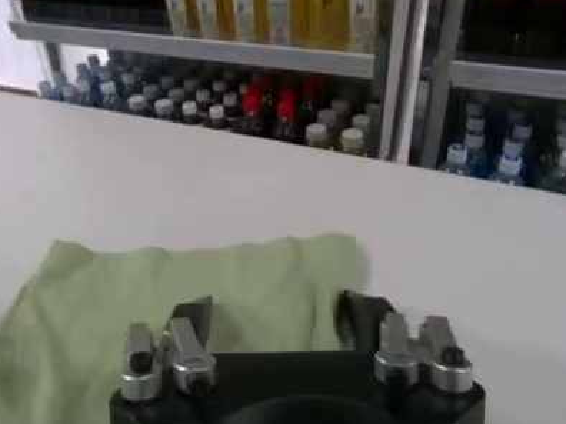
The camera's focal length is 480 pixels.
(1) Which of the point at 525,249 and the point at 369,164 is at the greater distance from the camera?
Solution: the point at 369,164
(2) How far away does the sleeve cloth at 136,297 sit from the point where this was shot? Measure in millimeters.
Solution: about 243 millimetres
(3) Camera-to-point at 223,19 range? Measure in millimeters.
Solution: about 855 millimetres
(4) I'm checking: the point at 12,76 further than 4000 millimetres from the camera? True or false?
Solution: false
(5) Is the point at 50,157 nearer the camera than the point at 12,297, or is it the reverse?
Solution: the point at 12,297
